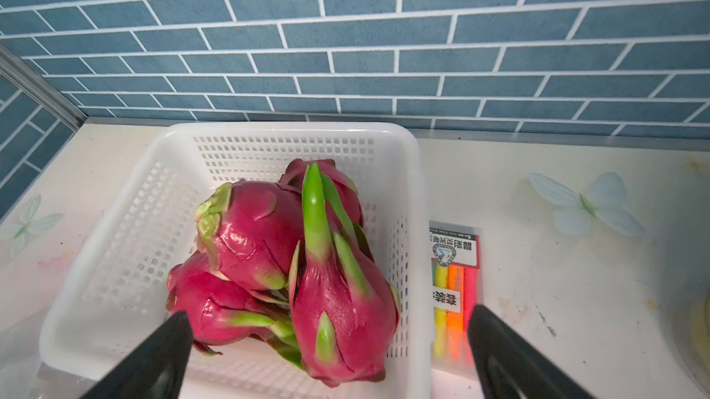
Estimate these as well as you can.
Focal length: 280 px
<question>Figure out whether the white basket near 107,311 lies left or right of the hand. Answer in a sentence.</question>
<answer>Aligning the TCP with the white basket near 107,311 requires a shift to the left.</answer>
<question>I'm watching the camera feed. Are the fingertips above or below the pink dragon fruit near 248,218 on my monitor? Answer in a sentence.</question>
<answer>The fingertips appear below the pink dragon fruit near 248,218 in the image.</answer>
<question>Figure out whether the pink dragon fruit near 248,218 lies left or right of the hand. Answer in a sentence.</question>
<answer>Aligning the TCP with the pink dragon fruit near 248,218 requires a shift to the left.</answer>
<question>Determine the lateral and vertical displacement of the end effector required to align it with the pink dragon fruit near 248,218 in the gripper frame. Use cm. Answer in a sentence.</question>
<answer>The alignment correction needed for the pink dragon fruit near 248,218 in gripper coordinates is 6.3 centimeters left and 5.5 centimeters down.</answer>
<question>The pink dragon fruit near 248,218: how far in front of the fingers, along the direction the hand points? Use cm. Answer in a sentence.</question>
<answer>Along where the gripper points, the separation between its tips and the pink dragon fruit near 248,218 is 12.3 centimeters.</answer>
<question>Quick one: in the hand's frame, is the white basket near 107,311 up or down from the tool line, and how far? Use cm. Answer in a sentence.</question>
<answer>The TCP, moving up or down in the end effector's frame to center on the white basket near 107,311, needs to go 18.8 centimeters down.</answer>
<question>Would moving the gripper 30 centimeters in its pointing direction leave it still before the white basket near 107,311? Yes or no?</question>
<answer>No</answer>
